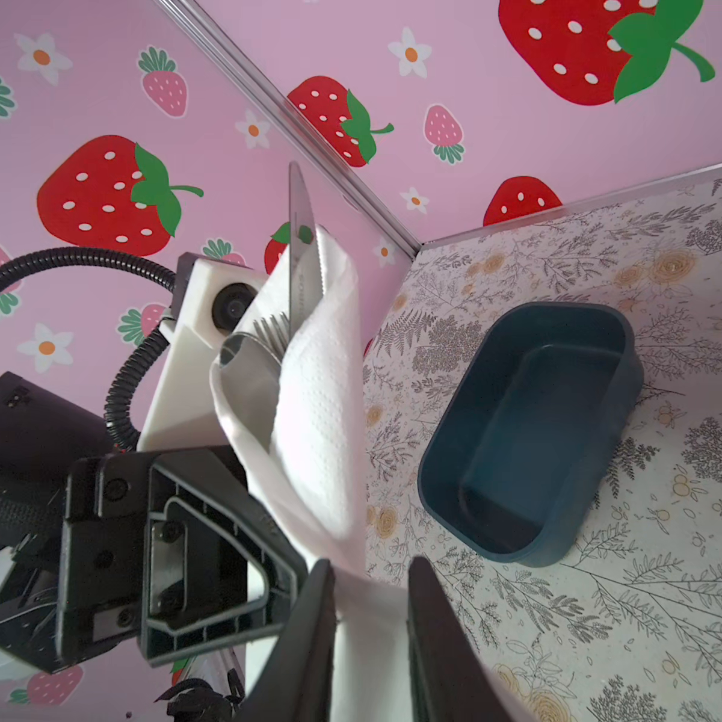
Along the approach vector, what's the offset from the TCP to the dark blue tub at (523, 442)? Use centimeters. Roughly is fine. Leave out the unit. 29
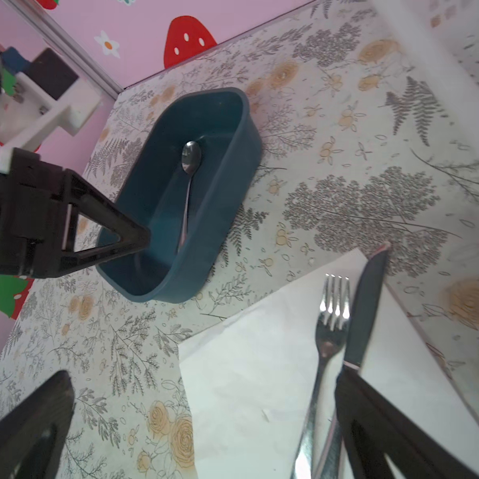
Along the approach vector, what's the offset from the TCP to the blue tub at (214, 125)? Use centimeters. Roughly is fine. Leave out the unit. 33
